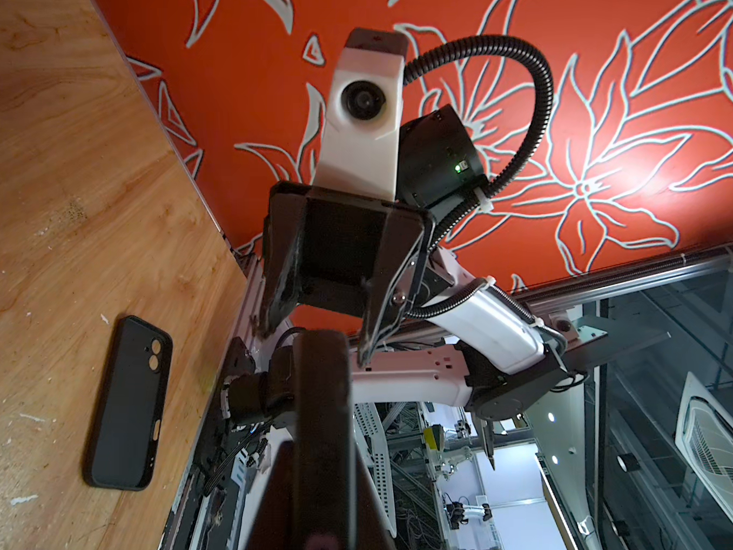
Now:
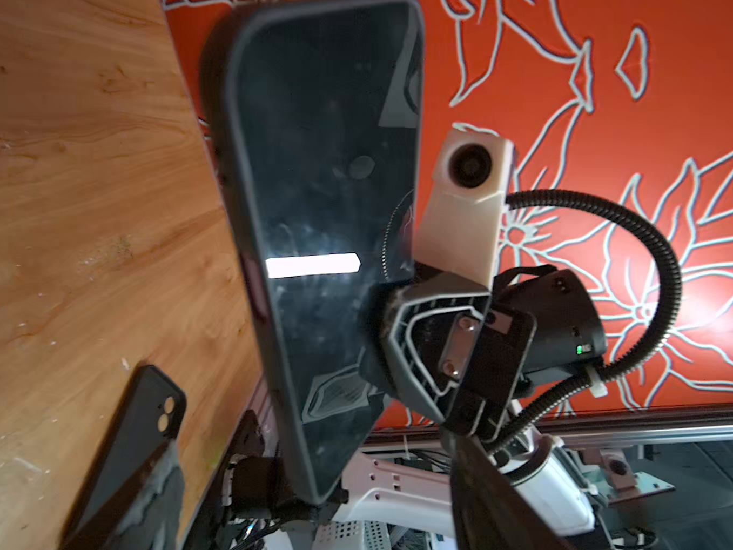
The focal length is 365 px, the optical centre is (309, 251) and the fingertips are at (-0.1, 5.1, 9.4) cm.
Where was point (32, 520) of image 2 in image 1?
[51, 459]
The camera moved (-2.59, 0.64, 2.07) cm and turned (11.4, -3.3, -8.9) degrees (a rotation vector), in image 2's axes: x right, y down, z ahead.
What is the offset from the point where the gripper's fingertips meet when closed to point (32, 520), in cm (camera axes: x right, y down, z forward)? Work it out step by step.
Match in image 1: (51, 459)
Lens distortion: small, but non-square pixels can throw off triangulation
Estimated depth ≈ 24.6 cm
Right of the camera ≈ -18.8 cm
Down from the camera ≈ 17.1 cm
From the fingertips = (right, down, depth) - fingertips = (-18.8, 17.1, 24.6) - (-0.1, 5.1, 9.4) = (-18.7, 12.0, 15.2) cm
Would closing now pinch that exact spot? no
